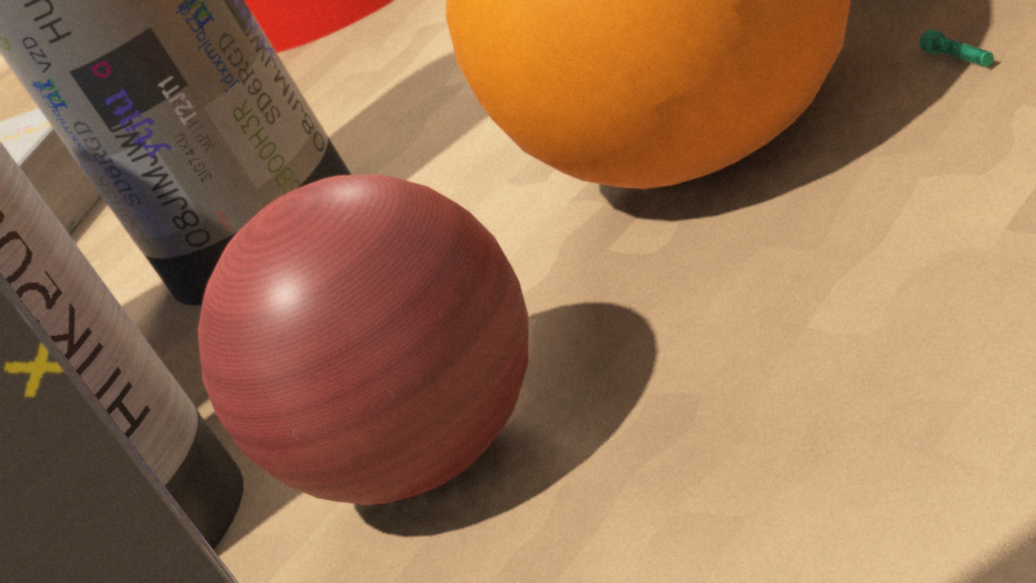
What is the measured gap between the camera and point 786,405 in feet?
0.887

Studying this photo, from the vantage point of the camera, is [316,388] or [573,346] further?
[573,346]

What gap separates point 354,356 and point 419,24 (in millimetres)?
252

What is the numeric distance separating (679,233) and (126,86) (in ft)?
0.432

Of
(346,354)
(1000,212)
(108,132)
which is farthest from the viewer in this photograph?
(108,132)

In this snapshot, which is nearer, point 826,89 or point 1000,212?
point 1000,212

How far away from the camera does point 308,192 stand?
28.1 centimetres

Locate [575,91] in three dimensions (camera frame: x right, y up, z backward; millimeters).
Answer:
(10, 36, -307)

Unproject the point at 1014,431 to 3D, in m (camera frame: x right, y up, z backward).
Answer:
(0.071, -0.020, -0.241)

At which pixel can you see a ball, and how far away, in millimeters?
(363, 339), 264 millimeters

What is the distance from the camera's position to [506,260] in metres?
0.287

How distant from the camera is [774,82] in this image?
310mm

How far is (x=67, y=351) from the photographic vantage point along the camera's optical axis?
295 mm

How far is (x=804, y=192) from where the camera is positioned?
0.320 m

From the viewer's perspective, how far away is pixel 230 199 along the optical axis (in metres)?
0.392

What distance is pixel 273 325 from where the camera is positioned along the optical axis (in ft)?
0.876

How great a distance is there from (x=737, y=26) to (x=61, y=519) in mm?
209

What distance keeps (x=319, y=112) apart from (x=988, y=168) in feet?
0.759
